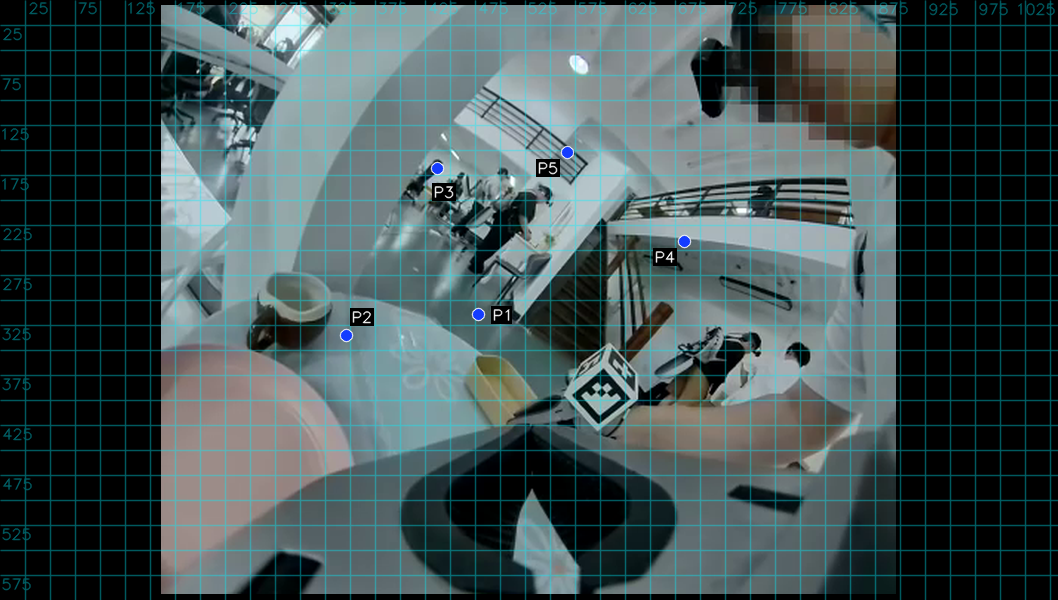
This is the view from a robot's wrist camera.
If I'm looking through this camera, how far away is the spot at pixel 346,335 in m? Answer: 0.30 m
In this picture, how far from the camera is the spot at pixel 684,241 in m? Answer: 3.07 m
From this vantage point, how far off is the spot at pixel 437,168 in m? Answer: 4.25 m
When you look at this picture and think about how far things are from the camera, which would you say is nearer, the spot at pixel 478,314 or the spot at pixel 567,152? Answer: The spot at pixel 478,314
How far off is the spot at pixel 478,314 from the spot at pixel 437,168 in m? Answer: 3.88 m
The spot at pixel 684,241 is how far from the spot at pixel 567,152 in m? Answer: 3.67 m
